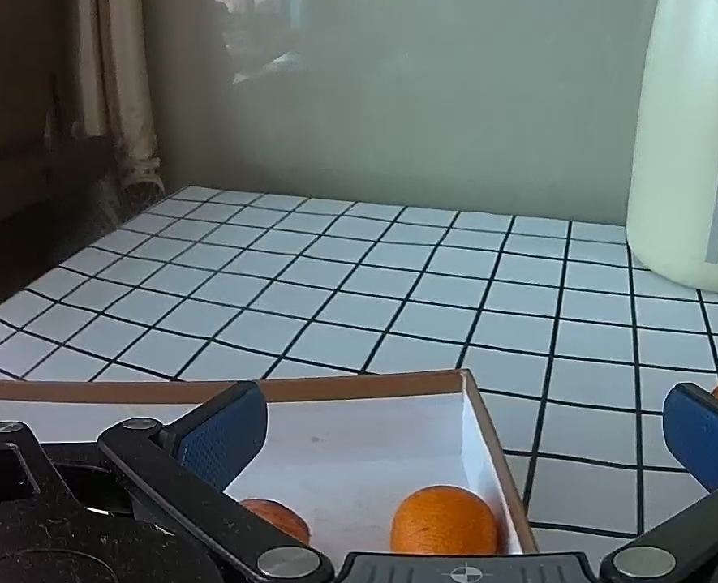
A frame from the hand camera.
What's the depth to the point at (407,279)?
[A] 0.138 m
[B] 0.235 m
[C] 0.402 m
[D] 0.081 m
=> [C]
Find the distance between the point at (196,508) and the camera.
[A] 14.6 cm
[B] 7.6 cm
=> [B]
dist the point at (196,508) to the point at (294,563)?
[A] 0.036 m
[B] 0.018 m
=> [B]
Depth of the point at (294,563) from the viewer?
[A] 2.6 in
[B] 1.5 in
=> [A]
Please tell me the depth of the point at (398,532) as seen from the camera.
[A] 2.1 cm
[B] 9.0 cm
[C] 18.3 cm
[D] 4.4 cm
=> [C]
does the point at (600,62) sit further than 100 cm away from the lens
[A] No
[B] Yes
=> [A]
